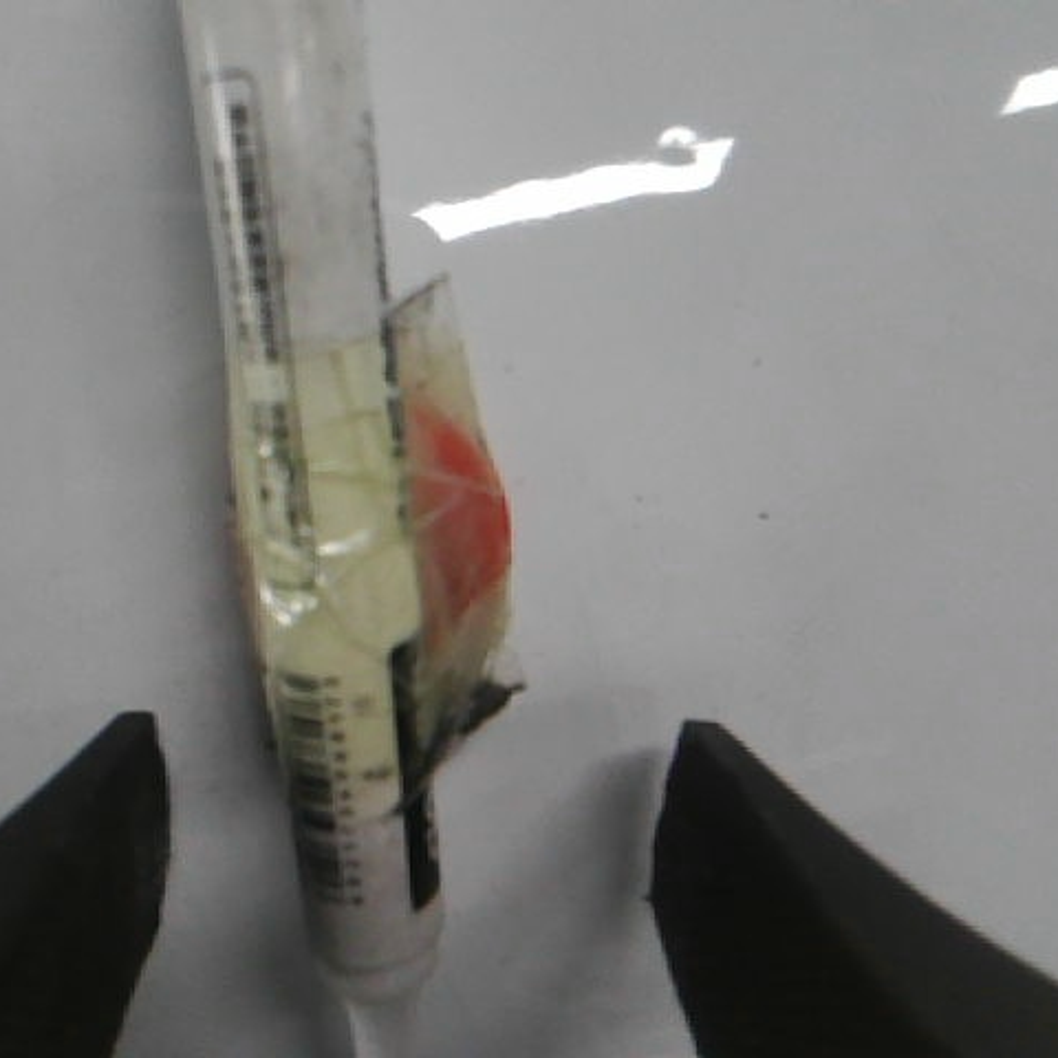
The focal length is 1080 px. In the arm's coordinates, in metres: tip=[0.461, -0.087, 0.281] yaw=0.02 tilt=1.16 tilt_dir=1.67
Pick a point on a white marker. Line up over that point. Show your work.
White marker: pixel (318, 508)
Going straight down, the gripper lands at: (414, 793)
Offset right in the image ≈ -0.004 m
Offset up in the image ≈ 0.007 m
Image right, in the arm's axes = (cos(yaw), sin(yaw)) = (cos(0.02), sin(0.02)) = (1.000, 0.020)
Image up, in the arm's axes = (-sin(yaw), cos(yaw)) = (-0.020, 1.000)
Move = offset right × image right + offset up × image up = -0.004 × (1.000, 0.020) + 0.007 × (-0.020, 1.000) = (-0.004, 0.007) m
Target = tip + move = (0.461, -0.087) + (-0.004, 0.007) = (0.457, -0.080) m
Length of the move = √((-0.004)² + 0.007²) = 0.008 m
Lined up before the move (within 0.02 m)? 0.008 < 0.02, so yes
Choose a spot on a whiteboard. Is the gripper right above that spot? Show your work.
Whiteboard: pixel (858, 441)
Going straight down, the gripper lands at: (414, 793)
Offset right in the image ≈ 0.053 m
Offset up in the image ≈ 0.034 m
Image right, in the arm's axes = (cos(yaw), sin(yaw)) = (cos(0.02), sin(0.02)) = (1.000, 0.020)
Image up, in the arm's axes = (-sin(yaw), cos(yaw)) = (-0.020, 1.000)
Move = offset right × image right + offset up × image up = 0.053 × (1.000, 0.020) + 0.034 × (-0.020, 1.000) = (0.052, 0.035) m
Target = tip + move = (0.461, -0.087) + (0.052, 0.035) = (0.513, -0.052) m
Length of the move = √(0.052² + 0.035²) = 0.063 m
Lined up (within 0.02 m)? 0.063 ≥ 0.02, so no
